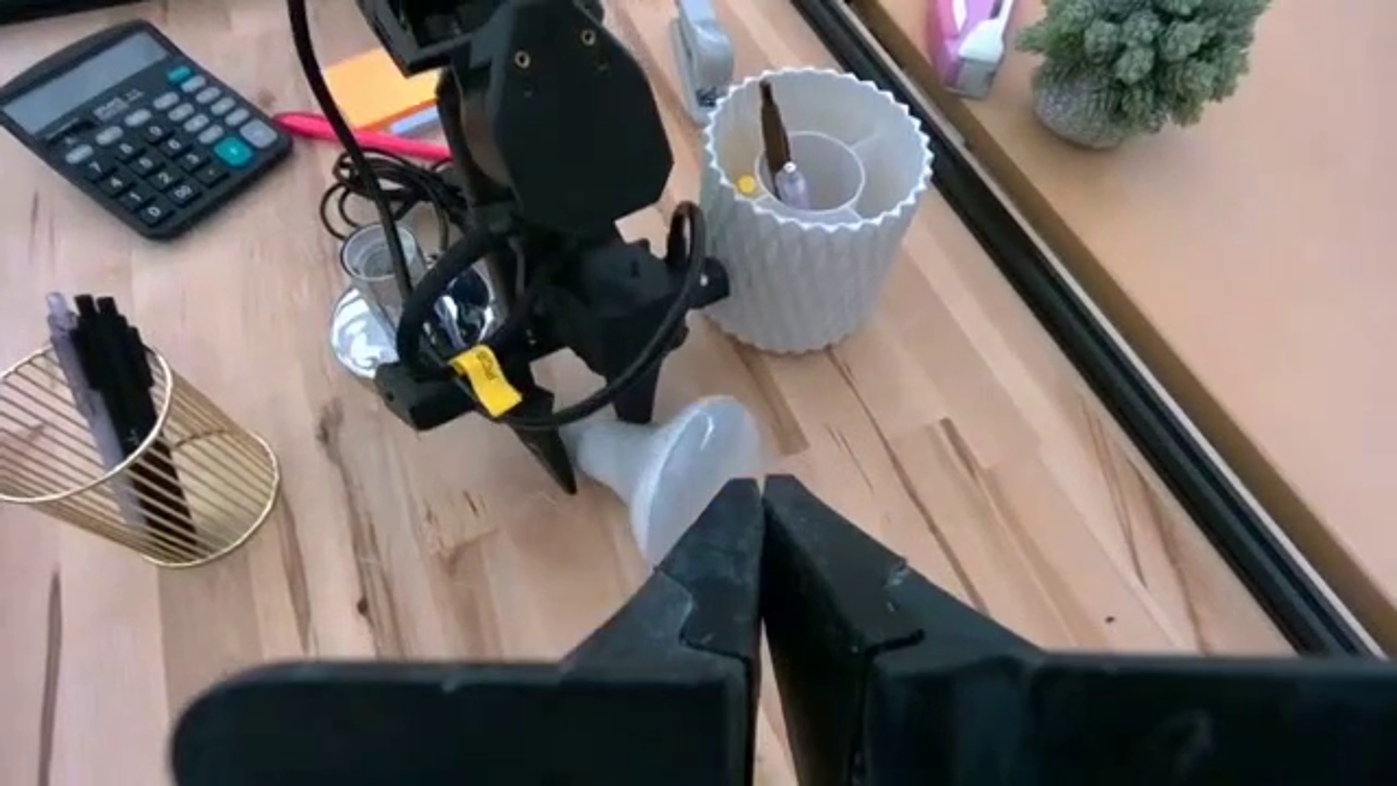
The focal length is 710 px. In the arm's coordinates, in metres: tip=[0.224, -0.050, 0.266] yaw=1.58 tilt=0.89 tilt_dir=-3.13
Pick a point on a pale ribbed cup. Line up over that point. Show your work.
Pale ribbed cup: pixel (808, 260)
Spot straight below the gripper: (717, 709)
Error right in the image: about 0.044 m
Error up in the image: about 0.196 m
Image right, in the arm's axes = (cos(yaw), sin(yaw)) = (cos(1.58), sin(1.58)) = (-0.009, 1.000)
Image up, in the arm's axes = (-sin(yaw), cos(yaw)) = (-1.000, -0.009)
Move = error right * image right + error up * image up = 0.044 * (-0.009, 1.000) + 0.196 * (-1.000, -0.009) = (-0.196, 0.042) m
Goal = tip + move = (0.224, -0.050) + (-0.196, 0.042) = (0.028, -0.008) m
Distance to move = sqrt((-0.196)^2 + 0.042^2) = 0.200 m
Lined up before the move (within 0.02 m)? 0.200 >= 0.02, so no
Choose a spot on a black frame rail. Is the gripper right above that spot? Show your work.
Black frame rail: pixel (1321, 634)
Spot straight below the gripper: (717, 709)
Error right in the image: about 0.307 m
Error up in the image: about 0.036 m
Image right, in the arm's axes = (cos(yaw), sin(yaw)) = (cos(1.58), sin(1.58)) = (-0.009, 1.000)
Image up, in the arm's axes = (-sin(yaw), cos(yaw)) = (-1.000, -0.009)
Move = error right * image right + error up * image up = 0.307 * (-0.009, 1.000) + 0.036 * (-1.000, -0.009) = (-0.039, 0.307) m
Goal = tip + move = (0.224, -0.050) + (-0.039, 0.307) = (0.185, 0.257) m
Distance to move = sqrt((-0.039)^2 + 0.307^2) = 0.309 m
Lined up (within 0.02 m)? 0.309 >= 0.02, so no
